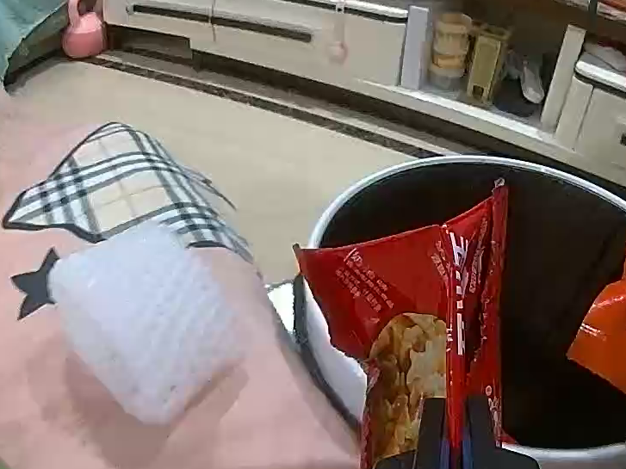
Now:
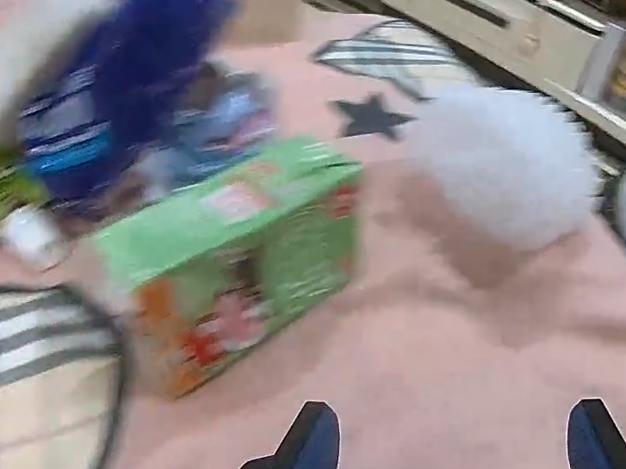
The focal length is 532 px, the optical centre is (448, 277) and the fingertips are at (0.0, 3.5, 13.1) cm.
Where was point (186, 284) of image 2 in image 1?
out of view
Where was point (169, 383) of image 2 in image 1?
out of view
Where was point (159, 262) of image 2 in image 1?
out of view
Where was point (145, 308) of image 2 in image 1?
out of view
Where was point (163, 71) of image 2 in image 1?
out of view
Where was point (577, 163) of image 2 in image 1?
[198, 307]
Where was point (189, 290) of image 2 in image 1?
out of view
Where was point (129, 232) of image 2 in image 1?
out of view
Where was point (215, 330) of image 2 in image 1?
out of view
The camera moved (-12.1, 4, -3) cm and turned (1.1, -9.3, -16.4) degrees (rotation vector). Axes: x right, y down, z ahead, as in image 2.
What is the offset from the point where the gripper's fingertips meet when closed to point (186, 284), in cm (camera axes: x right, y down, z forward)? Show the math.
In image 1: out of view, so can't triangulate
Depth by eye ≈ 13.2 cm
Right of the camera ≈ -7.1 cm
Down from the camera ≈ 0.2 cm
Offset = (right, down, depth) - fingertips = (-7.1, 0.2, 13.2) - (0.0, 3.5, 13.1) = (-7.1, -3.3, 0.1) cm
Would closing now pinch that exact spot? no
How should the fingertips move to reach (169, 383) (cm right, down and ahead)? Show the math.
In image 1: out of view, so can't triangulate
Depth by eye ≈ 14.1 cm
Right of the camera ≈ -8.3 cm
Down from the camera ≈ 3.1 cm
Offset = (right, down, depth) - fingertips = (-8.3, 3.1, 14.1) - (0.0, 3.5, 13.1) = (-8.3, -0.4, 1.0) cm
Would closing now pinch that exact spot? no
